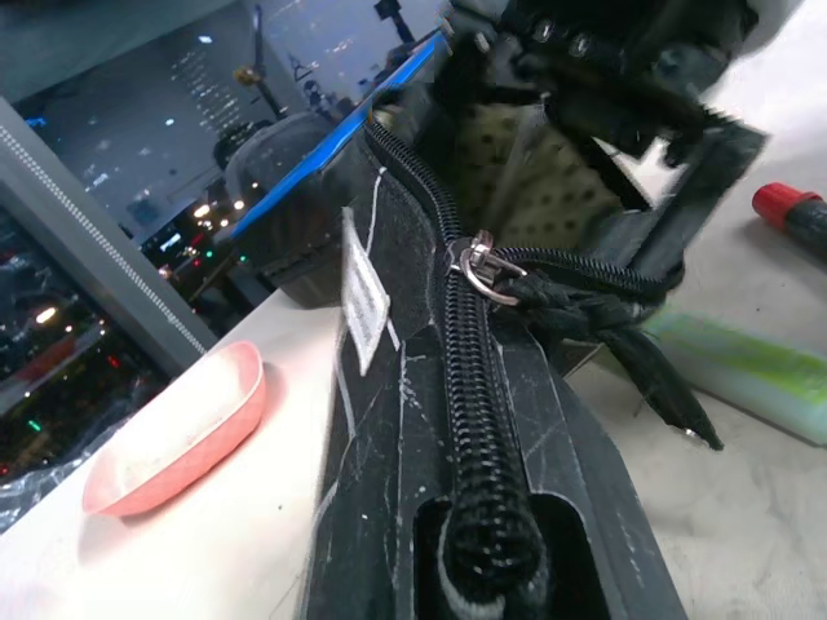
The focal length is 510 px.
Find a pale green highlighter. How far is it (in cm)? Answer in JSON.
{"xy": [742, 368], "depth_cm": 16.5}
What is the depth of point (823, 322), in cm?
17.4
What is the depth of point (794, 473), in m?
0.14
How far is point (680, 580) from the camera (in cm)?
13.3
